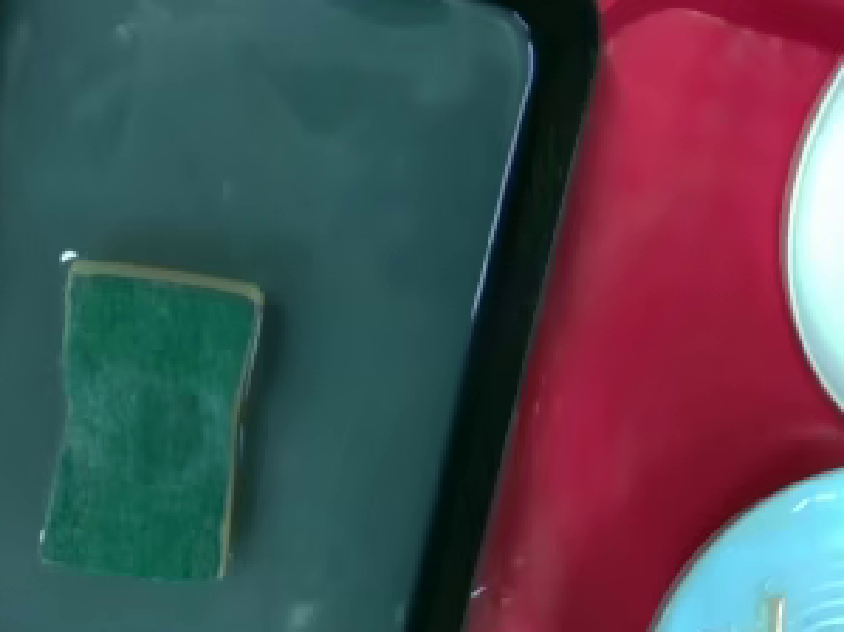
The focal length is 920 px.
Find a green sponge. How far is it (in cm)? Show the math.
Position in the image: (162, 328)
Edges: (133, 573), (167, 270)
Apparent size = √((167 − 133)² + (573 − 270)²) = 305 px
Real size ≈ 9.1 cm
Depth = focal length × real size / apparent size = 920 × 9.1 / 305 = 27.4 cm
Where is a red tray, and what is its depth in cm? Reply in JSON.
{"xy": [676, 413], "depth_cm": 32.6}
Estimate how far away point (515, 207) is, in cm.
29.8
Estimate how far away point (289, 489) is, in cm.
30.7
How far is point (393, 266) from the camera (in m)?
0.301
